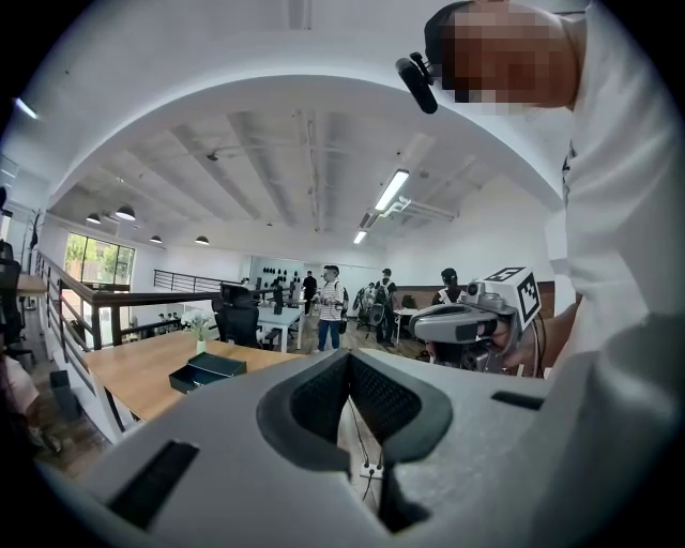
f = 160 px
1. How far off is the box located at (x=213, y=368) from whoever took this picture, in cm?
52.3 cm
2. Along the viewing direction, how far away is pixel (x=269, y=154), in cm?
264.4 cm
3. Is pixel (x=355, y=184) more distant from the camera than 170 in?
nope
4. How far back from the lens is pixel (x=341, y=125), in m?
1.893 m
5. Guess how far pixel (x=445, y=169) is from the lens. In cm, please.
215.2 cm
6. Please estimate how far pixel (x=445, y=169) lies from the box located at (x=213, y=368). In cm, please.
348.5 cm
